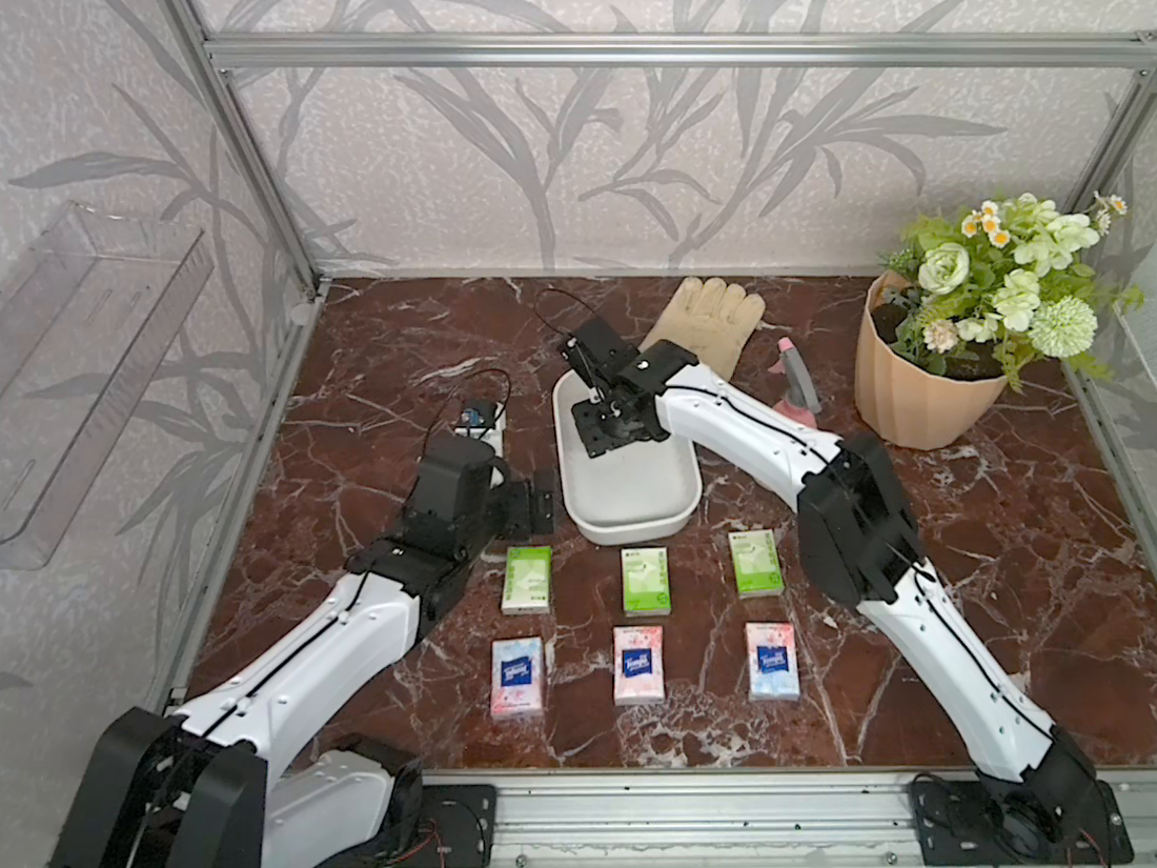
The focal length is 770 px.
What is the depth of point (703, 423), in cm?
71.1
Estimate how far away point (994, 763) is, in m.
0.653
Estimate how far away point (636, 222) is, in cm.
119.7
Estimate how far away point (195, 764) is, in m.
0.438
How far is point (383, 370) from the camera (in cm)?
111.5
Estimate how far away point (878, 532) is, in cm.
65.7
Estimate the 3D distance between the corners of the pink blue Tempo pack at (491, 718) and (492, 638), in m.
0.078
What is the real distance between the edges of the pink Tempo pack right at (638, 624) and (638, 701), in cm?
7.6
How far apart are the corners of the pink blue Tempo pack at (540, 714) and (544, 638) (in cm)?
7.5
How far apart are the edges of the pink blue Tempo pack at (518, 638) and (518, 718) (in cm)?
7.7
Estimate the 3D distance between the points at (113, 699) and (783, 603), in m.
0.733
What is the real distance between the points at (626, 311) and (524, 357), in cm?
17.4
